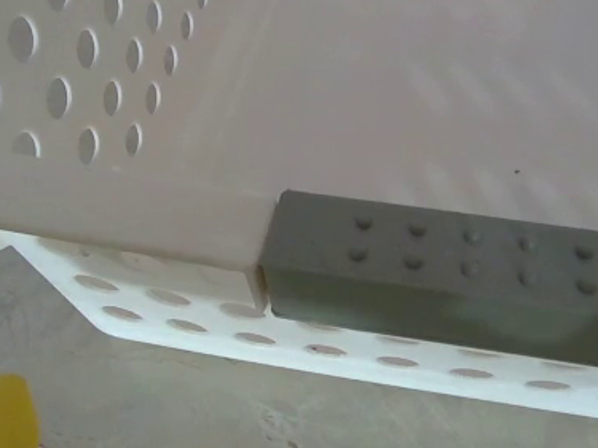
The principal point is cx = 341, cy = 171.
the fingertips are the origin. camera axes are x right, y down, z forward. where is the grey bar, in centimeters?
(2.4, -2.2, -2.5)
